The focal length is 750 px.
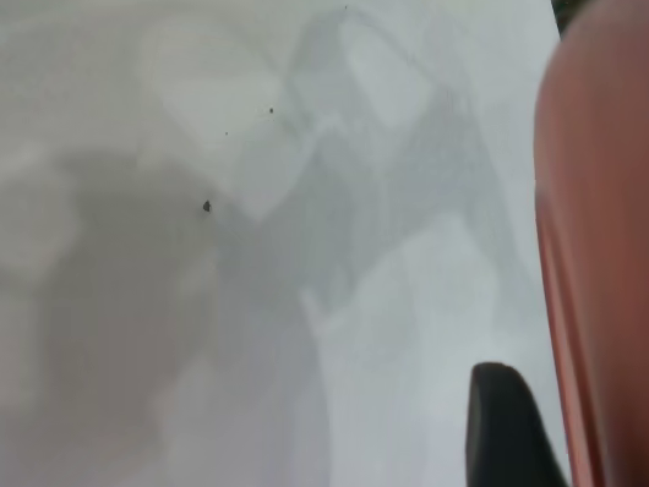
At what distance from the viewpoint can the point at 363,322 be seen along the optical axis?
30.5 centimetres

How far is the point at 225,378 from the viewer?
0.801 feet

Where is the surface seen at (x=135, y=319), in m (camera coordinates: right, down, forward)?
(-0.055, 0.023, 0.222)

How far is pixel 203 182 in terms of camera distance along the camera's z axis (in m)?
0.249

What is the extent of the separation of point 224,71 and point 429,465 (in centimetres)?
18.9

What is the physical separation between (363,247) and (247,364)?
0.264 feet

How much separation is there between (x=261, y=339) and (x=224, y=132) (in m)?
0.073

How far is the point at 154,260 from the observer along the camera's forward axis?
230mm

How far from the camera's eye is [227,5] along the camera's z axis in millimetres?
270

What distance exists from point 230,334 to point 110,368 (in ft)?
0.146

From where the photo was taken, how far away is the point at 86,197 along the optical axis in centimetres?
21.8

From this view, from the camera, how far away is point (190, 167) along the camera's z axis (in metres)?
0.246

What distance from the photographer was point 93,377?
0.212m

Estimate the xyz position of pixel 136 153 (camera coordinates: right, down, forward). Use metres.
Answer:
(-0.057, -0.028, 0.232)

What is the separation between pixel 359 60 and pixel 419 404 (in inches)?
5.99

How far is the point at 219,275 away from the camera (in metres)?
0.248

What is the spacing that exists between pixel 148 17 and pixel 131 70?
2.0 centimetres

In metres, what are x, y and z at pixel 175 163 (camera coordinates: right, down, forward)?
(-0.048, -0.026, 0.242)
